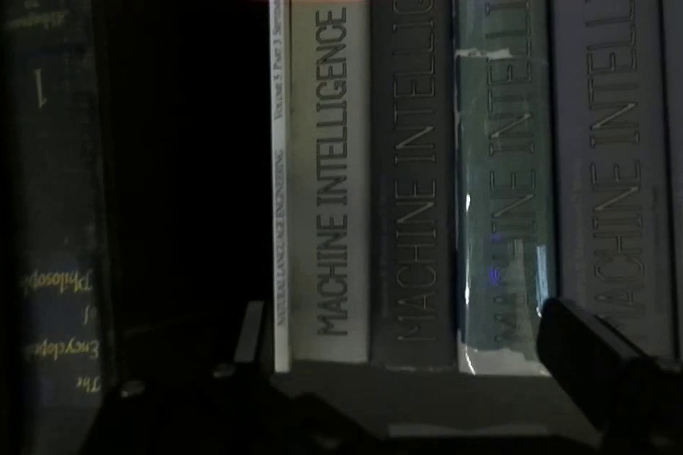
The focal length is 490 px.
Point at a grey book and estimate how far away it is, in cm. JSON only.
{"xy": [612, 180], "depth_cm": 20.9}
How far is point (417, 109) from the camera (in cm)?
22.9
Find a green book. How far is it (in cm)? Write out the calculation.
Position in the image: (504, 194)
Edges: (461, 185), (552, 183)
Apparent size = sqrt((552 - 461)^2 + (185 - 183)^2) = 91 px
True size ≈ 3.9 cm
Distance from the camera = focal length * true size / apparent size = 490 * 3.9 / 91 = 21.0 cm
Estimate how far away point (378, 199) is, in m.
0.234
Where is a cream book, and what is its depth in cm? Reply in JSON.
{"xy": [327, 180], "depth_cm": 24.2}
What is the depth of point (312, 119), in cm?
24.5
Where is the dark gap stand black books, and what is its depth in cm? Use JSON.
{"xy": [61, 180], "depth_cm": 19.8}
